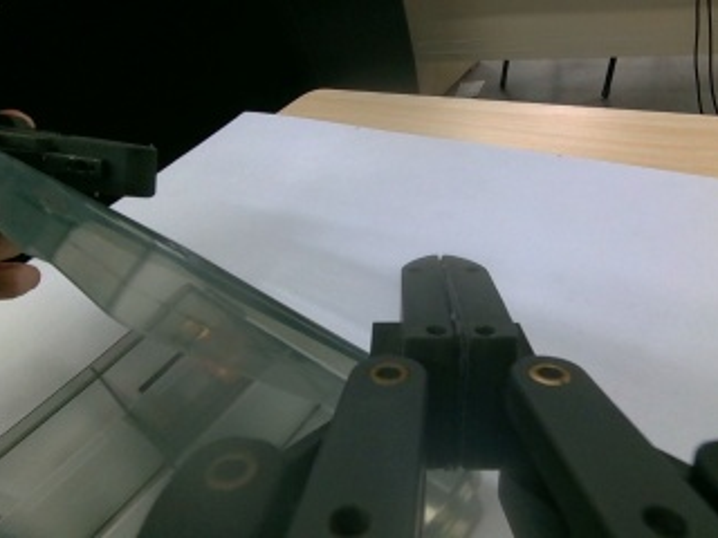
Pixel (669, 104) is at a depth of 141.5 cm.
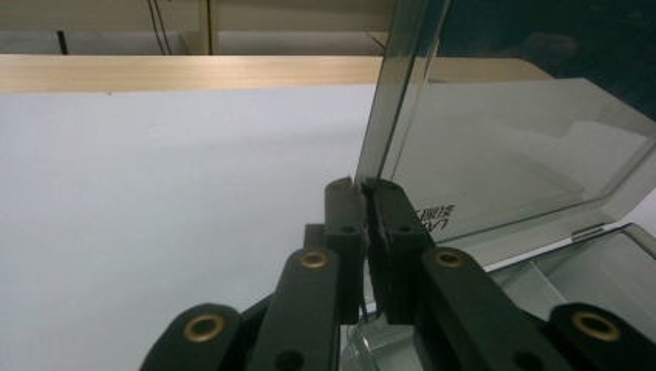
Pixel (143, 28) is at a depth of 120.1 cm.
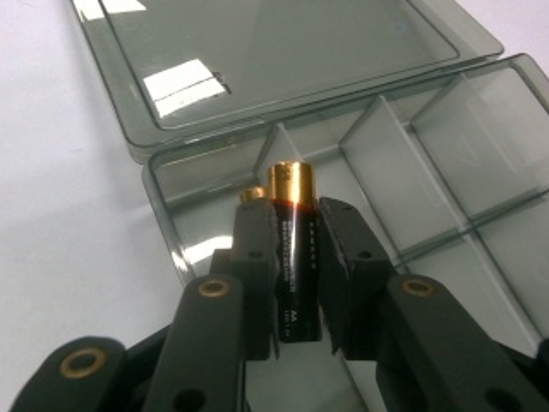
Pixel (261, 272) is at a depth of 7.3 cm.
